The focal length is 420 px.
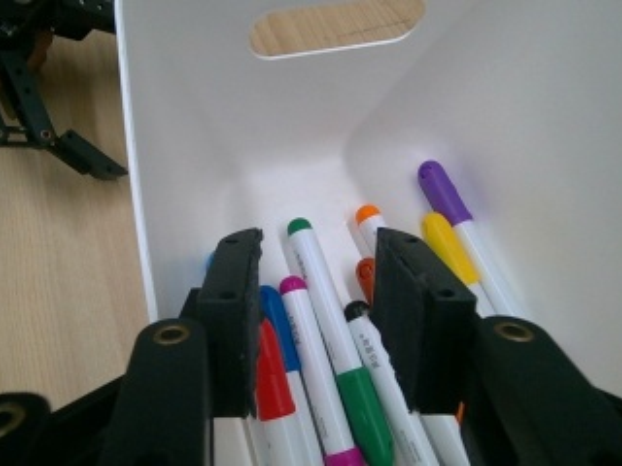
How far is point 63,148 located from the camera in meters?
0.219

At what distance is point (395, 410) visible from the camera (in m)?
0.203

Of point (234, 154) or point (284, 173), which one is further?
point (284, 173)

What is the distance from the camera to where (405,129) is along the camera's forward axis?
26.3 centimetres

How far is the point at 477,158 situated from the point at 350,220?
81 millimetres

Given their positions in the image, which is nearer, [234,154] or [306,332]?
[306,332]

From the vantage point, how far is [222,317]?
0.075 meters

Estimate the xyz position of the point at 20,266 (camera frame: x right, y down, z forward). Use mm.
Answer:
(-165, 19, 228)

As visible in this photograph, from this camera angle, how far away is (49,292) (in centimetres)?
22.5

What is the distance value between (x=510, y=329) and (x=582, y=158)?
0.158 metres

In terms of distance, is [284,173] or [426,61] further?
[284,173]

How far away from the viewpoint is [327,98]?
228mm

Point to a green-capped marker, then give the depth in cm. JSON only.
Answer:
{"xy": [329, 299], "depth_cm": 22.2}

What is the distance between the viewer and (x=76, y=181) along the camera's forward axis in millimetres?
251

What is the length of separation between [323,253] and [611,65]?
0.155m

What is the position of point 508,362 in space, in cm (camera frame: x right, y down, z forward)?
(2.8, 1.9, 6.2)

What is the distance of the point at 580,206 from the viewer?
0.659ft

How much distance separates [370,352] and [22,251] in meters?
0.202
